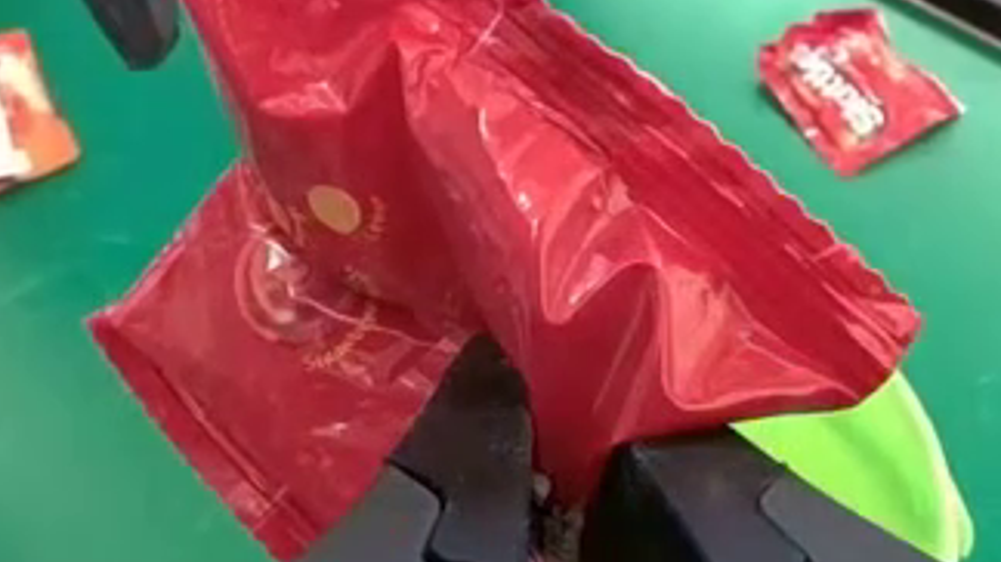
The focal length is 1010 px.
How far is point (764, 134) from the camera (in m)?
0.466
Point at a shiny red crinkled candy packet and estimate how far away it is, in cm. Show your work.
Position in the image: (863, 97)
Edge pixels: (804, 23), (901, 144)
Apparent size = √((901 − 804)² + (144 − 23)²) = 155 px
Real size ≈ 7.5 cm
Depth = focal length × real size ÷ apparent size = 1010 × 7.5 ÷ 155 = 48.9 cm
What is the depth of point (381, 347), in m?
0.117
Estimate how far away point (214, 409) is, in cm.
12.6
